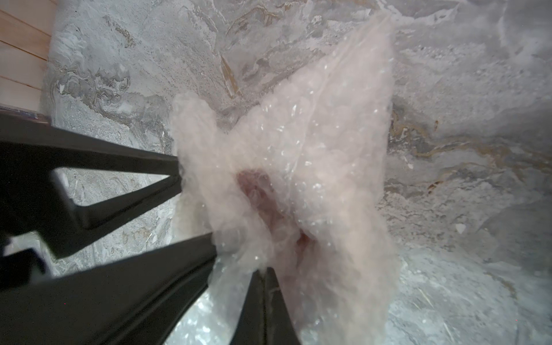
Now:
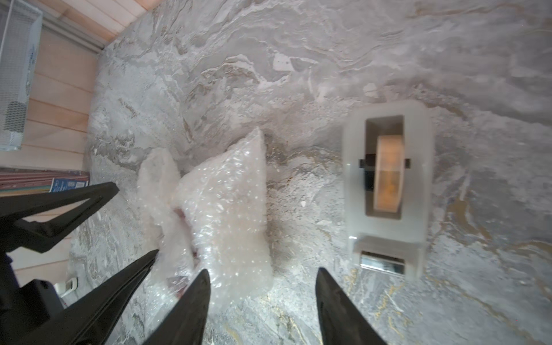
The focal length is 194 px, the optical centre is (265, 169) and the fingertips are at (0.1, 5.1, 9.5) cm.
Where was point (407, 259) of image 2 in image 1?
out of view
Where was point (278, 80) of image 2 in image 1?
[427, 17]
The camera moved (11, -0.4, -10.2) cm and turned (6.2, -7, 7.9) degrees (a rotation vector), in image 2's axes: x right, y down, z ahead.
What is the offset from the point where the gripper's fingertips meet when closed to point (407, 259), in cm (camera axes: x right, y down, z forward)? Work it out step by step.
In image 1: out of view, so can't triangulate
Depth ≈ 12.8 cm
Right of the camera ≈ 9.5 cm
Down from the camera ≈ 5.6 cm
From the fingertips = (right, down, depth) - fingertips = (9.5, 5.6, 12.8) - (0.1, 5.1, 9.5) = (9.4, 0.5, 3.3) cm
Would the fingertips close on that exact spot? no
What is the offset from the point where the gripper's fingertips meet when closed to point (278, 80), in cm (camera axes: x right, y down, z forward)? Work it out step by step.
In image 1: (427, 17)
Lens distortion: small
With the camera's turn undone = (427, 17) rotated by (-6.2, 7, -7.9) degrees = (432, 13)
Disparity in x = 432 - 278 = 154 px
Pixels from centre = 432 - 265 = 167 px
Depth = (focal length × move right - pixels from centre × move ahead) / disparity = (194 × 11 - 167 × (-10.2)) / 154 = (2134 - (-1703.4)) / 154 = 3837.4 / 154 = 24.9 cm
Right of the camera ≈ 1.7 cm
Down from the camera ≈ -10.7 cm
From the fingertips = (right, down, depth) - fingertips = (1.7, -10.7, 24.9) - (0.1, 5.1, 9.5) = (1.6, -15.8, 15.4) cm
Would the fingertips close on that exact spot? no
